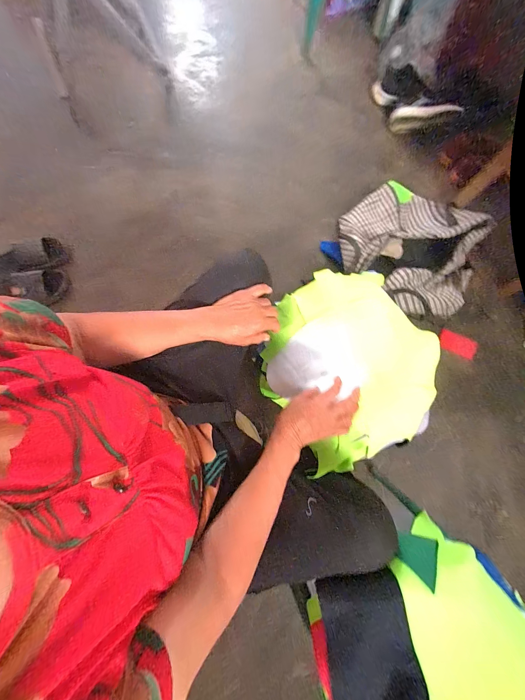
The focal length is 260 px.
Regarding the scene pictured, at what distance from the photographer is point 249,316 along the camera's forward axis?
427 millimetres

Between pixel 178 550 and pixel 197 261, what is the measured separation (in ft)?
2.94

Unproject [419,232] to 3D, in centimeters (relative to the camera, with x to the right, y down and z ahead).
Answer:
(53.1, -39.7, 88.1)

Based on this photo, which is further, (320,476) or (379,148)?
(379,148)

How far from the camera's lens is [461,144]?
2.960ft

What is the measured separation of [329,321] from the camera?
523 millimetres

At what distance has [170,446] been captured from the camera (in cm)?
32.0

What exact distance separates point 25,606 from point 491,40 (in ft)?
5.42

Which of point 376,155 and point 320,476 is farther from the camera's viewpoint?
point 376,155

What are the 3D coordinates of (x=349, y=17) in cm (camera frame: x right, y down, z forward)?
(35.5, -135.1, 106.0)

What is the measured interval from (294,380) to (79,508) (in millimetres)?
401

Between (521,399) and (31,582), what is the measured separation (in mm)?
1262

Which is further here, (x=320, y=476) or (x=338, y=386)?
(x=320, y=476)

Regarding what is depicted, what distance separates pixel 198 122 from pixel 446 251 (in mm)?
1037

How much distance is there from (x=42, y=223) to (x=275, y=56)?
1.14 m

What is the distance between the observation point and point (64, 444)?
20.5 centimetres

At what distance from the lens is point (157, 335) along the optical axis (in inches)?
15.43

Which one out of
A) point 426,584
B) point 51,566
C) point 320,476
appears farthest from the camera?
point 320,476

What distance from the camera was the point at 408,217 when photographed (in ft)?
2.97

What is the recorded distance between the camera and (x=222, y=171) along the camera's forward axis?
1.01 m

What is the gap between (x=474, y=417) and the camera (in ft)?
2.83

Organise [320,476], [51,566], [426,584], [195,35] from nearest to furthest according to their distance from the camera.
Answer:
1. [51,566]
2. [426,584]
3. [320,476]
4. [195,35]

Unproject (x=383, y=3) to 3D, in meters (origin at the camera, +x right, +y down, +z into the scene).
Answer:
(0.467, -1.335, 1.003)
